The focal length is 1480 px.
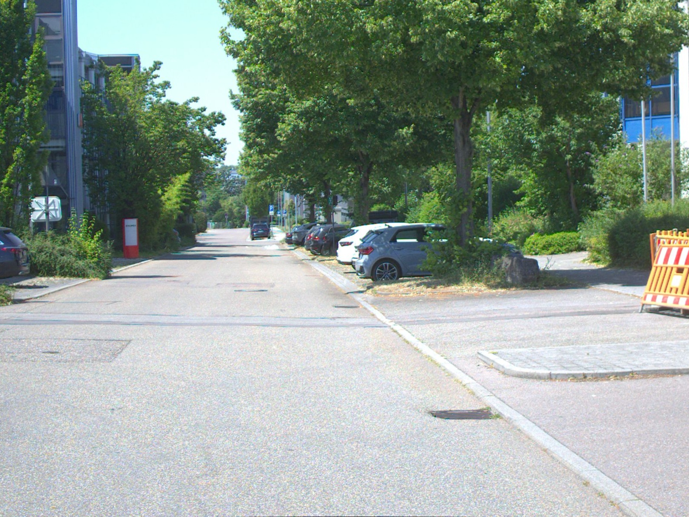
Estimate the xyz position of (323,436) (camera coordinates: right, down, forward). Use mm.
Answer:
(-153, 1309, 10938)

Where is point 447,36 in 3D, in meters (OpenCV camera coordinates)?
(1.94, -4.17, 27.87)

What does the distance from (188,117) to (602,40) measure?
43534 millimetres

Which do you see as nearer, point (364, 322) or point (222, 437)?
point (222, 437)

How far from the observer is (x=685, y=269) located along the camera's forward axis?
20700 mm

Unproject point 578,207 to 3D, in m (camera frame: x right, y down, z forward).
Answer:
(7.81, -1.69, 49.32)

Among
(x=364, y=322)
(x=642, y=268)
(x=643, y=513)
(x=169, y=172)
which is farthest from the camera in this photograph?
(x=169, y=172)

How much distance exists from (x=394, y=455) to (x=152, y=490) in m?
2.10

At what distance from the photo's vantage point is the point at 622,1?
29.2m

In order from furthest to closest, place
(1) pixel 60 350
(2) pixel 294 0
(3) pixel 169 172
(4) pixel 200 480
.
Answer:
(3) pixel 169 172 → (2) pixel 294 0 → (1) pixel 60 350 → (4) pixel 200 480

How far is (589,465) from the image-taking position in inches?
368

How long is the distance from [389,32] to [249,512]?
21.0 meters

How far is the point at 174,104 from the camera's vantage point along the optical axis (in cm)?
7077

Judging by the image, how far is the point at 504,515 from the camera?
7919 mm

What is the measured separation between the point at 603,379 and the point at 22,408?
5209 millimetres

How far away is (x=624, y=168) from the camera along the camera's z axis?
40.1 metres

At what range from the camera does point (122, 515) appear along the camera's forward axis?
7891 millimetres

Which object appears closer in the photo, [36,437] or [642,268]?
[36,437]

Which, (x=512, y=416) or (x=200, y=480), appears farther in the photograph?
(x=512, y=416)

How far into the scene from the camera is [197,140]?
7122cm

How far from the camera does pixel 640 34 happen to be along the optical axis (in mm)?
28164

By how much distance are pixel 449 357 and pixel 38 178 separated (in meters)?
26.9

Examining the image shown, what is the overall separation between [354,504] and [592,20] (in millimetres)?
21001
